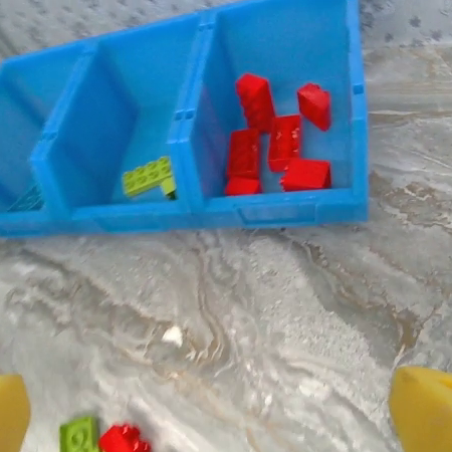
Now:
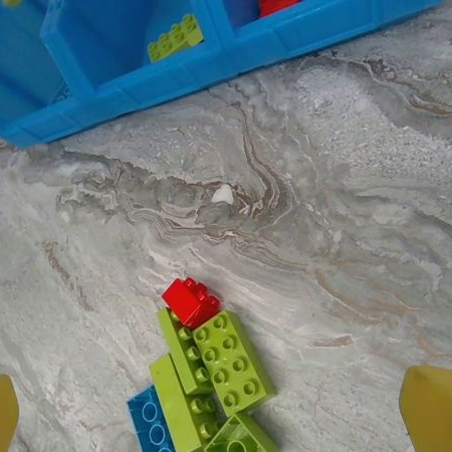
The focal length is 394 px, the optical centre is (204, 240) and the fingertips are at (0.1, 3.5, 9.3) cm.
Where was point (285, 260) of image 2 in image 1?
[222, 413]
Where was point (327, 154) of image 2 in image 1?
[268, 320]
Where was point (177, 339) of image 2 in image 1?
out of view
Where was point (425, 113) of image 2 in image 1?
[347, 303]
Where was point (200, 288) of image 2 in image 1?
[136, 434]
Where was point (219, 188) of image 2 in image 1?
[170, 328]
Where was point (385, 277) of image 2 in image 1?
[304, 447]
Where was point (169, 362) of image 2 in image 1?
out of view
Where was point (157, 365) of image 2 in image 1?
out of view
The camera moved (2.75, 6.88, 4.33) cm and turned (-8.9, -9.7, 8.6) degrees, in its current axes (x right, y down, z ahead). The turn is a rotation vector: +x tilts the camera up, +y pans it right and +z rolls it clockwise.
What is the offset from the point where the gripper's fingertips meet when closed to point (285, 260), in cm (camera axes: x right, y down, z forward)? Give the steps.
Match in image 1: (222, 413)
Lens distortion: small
Without the rotation = (222, 413) rotated by (8.9, 9.7, -8.6) degrees = (308, 338)
Disparity in y = 338 - 260 = 78 px
Pixels from centre = 338 - 240 = 98 px
Depth = (focal length * move down - pixels from centre * move ahead) / disparity = (394 * 6.88 - 98 * 4.33) / 78 = (2710.72 - 424.34) / 78 = 2286.38 / 78 = 29.3 cm
Right of the camera = (x - centre x) * depth / focal length = (285 - 204) * 29.3 / 394 = 6.0 cm
Down from the camera = (y - centre y) * depth / focal length = (260 - 240) * 29.3 / 394 = 1.5 cm
From the fingertips = (right, down, depth) - fingertips = (6.0, 1.5, 29.3) - (0.1, 3.5, 9.3) = (5.9, -2.0, 20.0) cm
Between the fingers? no
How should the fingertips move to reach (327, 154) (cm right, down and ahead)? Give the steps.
Match in image 1: (268, 320)
Lens distortion: small
Without the rotation = (268, 320) rotated by (8.9, 9.7, -8.6) degrees = (344, 244)
Disparity in y = 244 - 154 = 90 px
Pixels from centre = 244 - 240 = 4 px
Depth = (focal length * move down - pixels from centre * move ahead) / disparity = (394 * 6.88 - 4 * 4.33) / 90 = (2710.72 - 17.32) / 90 = 2693.4 / 90 = 29.9 cm
Right of the camera = (x - centre x) * depth / focal length = (327 - 204) * 29.9 / 394 = 9.3 cm
Down from the camera = (y - centre y) * depth / focal length = (154 - 240) * 29.9 / 394 = -6.5 cm
From the fingertips = (right, down, depth) - fingertips = (9.3, -6.5, 29.9) - (0.1, 3.5, 9.3) = (9.2, -10.0, 20.6) cm
Between the fingers? no
